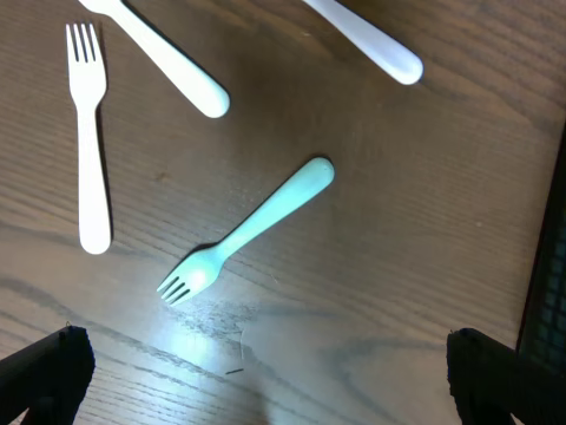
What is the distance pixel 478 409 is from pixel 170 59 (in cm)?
27.2

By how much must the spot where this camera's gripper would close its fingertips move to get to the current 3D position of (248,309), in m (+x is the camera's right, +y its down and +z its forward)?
(-0.021, 0.040, 0.197)

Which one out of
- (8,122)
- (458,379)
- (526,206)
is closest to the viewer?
(458,379)

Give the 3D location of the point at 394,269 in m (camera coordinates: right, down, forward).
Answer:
(0.085, 0.044, 0.298)

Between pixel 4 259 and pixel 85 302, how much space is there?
0.225ft

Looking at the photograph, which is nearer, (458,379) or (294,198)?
(458,379)

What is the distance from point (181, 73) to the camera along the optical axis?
27.3 cm

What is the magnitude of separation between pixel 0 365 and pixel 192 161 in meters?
0.222

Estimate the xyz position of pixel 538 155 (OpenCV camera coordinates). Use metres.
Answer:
(0.195, -0.044, 0.301)

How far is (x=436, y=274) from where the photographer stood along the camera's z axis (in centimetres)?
30.1

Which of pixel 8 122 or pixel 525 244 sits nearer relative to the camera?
pixel 8 122

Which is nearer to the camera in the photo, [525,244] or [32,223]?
[32,223]

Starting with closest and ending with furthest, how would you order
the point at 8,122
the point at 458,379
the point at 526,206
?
the point at 458,379 < the point at 8,122 < the point at 526,206

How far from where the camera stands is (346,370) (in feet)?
0.988

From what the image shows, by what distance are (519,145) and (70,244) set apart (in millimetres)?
348

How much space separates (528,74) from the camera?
0.971 feet

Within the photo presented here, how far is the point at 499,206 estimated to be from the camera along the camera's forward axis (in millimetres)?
301

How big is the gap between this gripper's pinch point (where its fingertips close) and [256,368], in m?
0.219

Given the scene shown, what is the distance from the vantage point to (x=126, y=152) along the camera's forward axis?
277 mm

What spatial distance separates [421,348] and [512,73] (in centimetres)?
22.1

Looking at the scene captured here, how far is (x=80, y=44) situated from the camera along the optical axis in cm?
26.8

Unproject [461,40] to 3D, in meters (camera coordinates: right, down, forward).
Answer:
(0.133, -0.128, 0.290)

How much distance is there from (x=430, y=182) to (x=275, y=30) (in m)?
0.162

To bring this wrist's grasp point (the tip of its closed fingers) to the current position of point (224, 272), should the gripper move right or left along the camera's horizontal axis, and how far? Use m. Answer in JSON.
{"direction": "left", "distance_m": 0.039}

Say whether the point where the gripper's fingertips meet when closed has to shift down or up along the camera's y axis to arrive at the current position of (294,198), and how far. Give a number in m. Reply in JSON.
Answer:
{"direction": "up", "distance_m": 0.044}

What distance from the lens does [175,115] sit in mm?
277

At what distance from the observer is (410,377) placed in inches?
12.04
